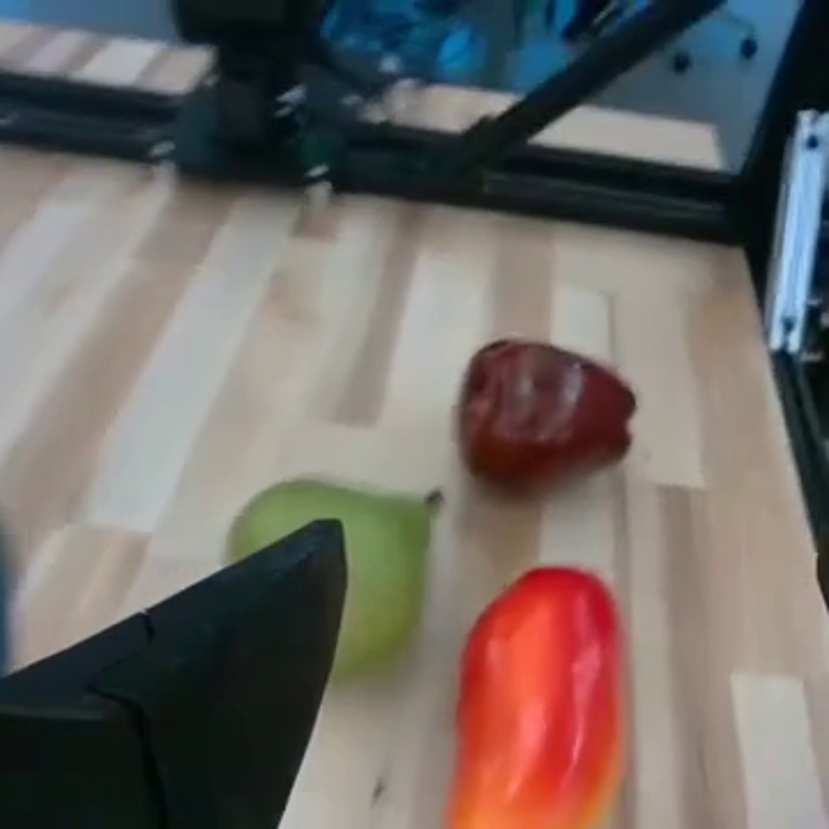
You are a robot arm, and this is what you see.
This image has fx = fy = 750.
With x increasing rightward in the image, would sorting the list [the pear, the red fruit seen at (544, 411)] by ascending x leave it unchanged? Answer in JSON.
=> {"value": "yes"}
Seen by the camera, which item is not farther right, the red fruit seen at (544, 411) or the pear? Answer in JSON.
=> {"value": "the pear"}
